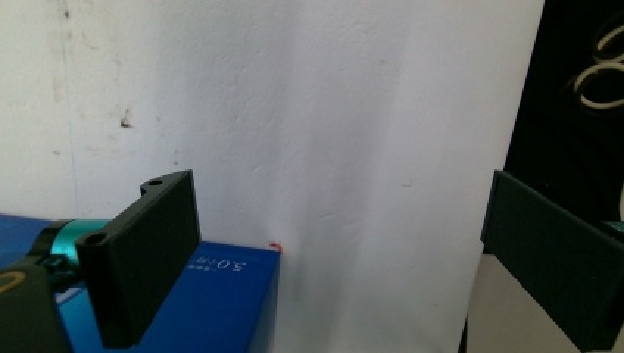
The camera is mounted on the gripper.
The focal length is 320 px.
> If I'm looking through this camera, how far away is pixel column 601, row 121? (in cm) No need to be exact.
29 cm
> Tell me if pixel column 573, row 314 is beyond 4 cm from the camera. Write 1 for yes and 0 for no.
1
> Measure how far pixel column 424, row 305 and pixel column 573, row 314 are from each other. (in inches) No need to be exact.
7 in
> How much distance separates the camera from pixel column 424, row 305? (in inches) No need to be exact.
9 in
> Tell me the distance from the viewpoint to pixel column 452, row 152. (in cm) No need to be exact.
21 cm
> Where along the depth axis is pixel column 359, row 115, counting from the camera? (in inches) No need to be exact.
8 in
